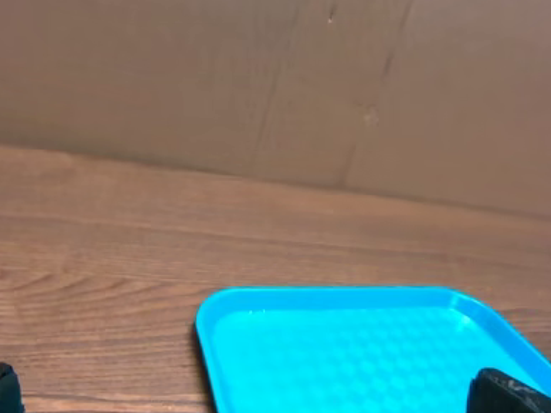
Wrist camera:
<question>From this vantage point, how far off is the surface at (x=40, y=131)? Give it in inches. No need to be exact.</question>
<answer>22 inches</answer>
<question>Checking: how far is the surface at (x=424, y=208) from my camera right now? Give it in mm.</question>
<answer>719 millimetres</answer>
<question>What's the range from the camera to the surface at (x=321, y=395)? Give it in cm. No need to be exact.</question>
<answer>32 centimetres</answer>
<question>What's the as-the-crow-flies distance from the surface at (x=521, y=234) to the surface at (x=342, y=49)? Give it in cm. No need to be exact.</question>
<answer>40 centimetres</answer>
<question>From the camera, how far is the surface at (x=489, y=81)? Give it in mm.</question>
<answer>668 millimetres</answer>
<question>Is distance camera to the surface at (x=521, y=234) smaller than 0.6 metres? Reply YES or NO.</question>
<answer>NO</answer>
